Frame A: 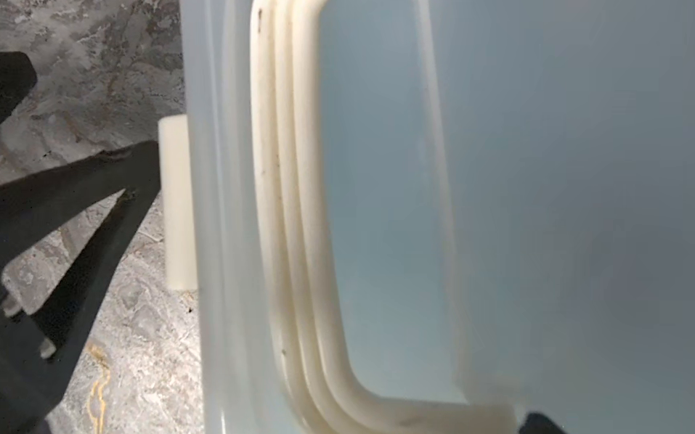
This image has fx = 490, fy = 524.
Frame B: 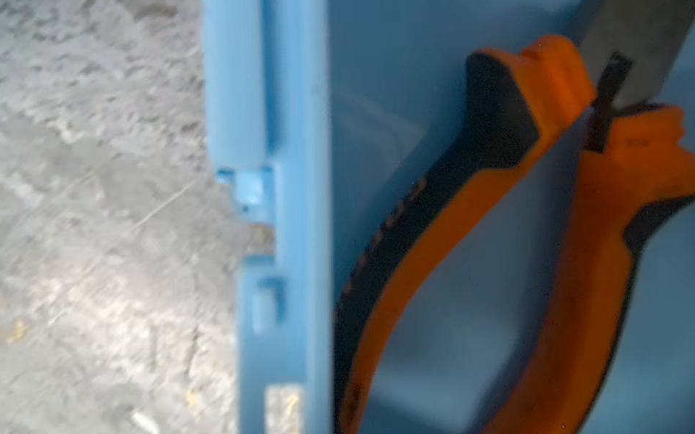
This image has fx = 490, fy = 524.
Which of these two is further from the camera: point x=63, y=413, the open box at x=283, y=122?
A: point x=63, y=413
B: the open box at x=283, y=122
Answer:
A: point x=63, y=413
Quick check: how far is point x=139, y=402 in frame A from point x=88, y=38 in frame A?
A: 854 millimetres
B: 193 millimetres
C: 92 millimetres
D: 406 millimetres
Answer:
B: 193 millimetres
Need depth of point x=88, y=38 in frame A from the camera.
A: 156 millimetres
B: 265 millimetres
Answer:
B: 265 millimetres
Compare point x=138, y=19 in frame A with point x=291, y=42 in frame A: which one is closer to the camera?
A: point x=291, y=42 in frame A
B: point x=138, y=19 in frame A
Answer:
A: point x=291, y=42 in frame A
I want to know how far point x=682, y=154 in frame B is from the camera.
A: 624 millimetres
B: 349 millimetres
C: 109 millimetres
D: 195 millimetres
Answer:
C: 109 millimetres
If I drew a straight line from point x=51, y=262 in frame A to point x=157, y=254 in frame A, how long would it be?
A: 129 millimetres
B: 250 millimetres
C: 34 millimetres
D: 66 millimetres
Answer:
D: 66 millimetres
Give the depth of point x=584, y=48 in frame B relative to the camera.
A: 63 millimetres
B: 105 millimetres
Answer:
B: 105 millimetres
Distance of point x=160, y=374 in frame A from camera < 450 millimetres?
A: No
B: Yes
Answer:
B: Yes
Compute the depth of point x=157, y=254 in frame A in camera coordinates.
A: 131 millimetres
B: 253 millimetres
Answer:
B: 253 millimetres
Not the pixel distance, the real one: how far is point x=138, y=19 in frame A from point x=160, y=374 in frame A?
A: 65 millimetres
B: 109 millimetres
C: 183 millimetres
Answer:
C: 183 millimetres
